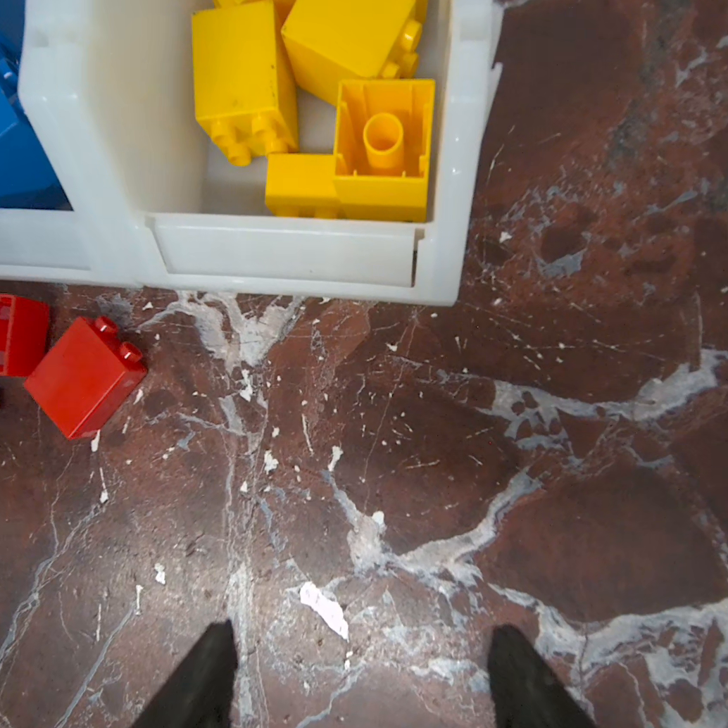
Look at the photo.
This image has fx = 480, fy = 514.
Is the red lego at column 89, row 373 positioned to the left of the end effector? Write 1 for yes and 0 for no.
1

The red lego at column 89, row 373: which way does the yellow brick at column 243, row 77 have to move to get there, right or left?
left

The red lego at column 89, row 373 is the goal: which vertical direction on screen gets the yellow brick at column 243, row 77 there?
down

